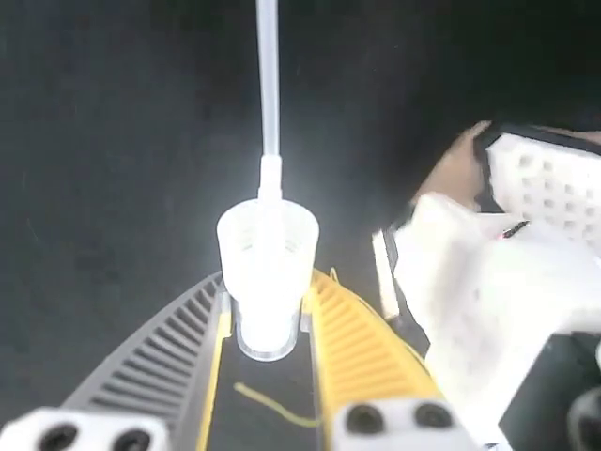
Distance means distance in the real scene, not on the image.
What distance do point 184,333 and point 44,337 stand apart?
0.163m

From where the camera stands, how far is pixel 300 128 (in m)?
0.182

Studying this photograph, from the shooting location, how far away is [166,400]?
0.085m

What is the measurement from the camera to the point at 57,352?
0.752 ft

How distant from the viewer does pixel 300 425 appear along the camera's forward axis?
256mm

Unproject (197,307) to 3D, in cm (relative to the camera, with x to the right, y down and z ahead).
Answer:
(-2.4, 2.3, 11.3)

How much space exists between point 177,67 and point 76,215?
0.084 m

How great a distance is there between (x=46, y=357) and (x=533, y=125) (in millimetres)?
265

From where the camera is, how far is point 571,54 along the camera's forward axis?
171 millimetres

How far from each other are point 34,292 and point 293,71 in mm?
166

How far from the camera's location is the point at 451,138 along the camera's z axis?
0.605ft

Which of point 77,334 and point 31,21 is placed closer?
point 31,21

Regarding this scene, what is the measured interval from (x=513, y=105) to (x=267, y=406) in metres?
0.199

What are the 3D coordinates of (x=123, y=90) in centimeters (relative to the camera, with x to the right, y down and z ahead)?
(-6.8, -5.3, 17.5)

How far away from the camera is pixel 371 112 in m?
0.179

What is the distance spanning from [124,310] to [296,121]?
0.423 ft

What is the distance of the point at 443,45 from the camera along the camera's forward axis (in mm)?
169

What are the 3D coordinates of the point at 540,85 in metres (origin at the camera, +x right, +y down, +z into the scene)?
(0.103, -0.055, 0.175)

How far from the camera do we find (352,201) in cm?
19.5
